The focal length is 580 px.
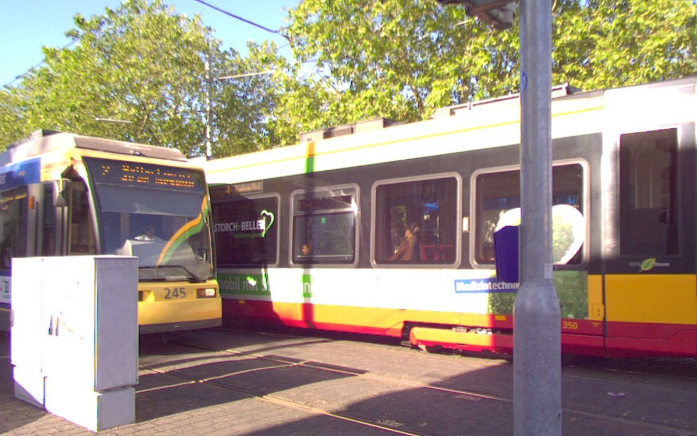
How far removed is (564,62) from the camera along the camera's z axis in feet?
6.38

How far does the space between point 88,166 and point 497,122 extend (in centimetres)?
606

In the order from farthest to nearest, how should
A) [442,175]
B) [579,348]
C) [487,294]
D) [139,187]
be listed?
1. [139,187]
2. [442,175]
3. [487,294]
4. [579,348]

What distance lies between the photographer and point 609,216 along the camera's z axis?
252 inches

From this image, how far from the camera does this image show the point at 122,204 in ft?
30.0

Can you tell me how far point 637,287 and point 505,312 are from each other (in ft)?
5.35

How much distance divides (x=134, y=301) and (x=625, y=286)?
5029 millimetres

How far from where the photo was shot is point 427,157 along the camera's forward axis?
819 centimetres

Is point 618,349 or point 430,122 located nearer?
point 618,349

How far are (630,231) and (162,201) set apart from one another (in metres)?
7.04

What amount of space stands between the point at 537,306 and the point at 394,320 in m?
2.21

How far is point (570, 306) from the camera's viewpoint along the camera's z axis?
6621mm

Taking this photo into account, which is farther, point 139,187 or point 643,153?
point 139,187

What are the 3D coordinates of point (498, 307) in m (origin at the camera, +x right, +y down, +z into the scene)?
(1.90, 1.10, 7.23)

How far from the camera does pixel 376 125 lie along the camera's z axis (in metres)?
9.27

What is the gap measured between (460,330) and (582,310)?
2.03 metres

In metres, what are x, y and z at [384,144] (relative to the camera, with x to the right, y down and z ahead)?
(0.55, -1.05, 8.70)

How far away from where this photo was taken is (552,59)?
6.00 ft

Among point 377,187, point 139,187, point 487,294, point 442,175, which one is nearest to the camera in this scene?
point 487,294

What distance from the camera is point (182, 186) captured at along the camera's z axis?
396 inches

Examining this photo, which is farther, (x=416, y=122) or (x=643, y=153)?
(x=416, y=122)

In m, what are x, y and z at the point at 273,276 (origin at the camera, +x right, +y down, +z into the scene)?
(-1.27, 0.98, 10.00)

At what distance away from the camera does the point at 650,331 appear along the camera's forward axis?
6065mm
